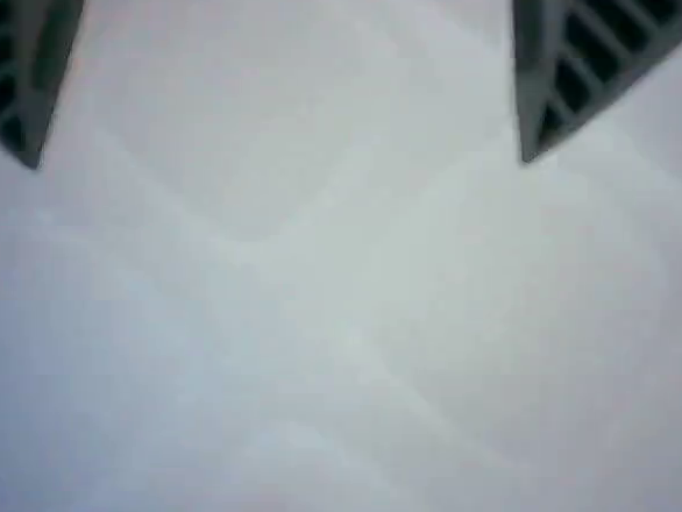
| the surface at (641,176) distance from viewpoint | 239 mm |
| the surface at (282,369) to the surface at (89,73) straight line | 165 mm |
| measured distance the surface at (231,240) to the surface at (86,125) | 87 mm |
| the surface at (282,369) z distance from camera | 232 mm |
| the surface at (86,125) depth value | 245 mm |
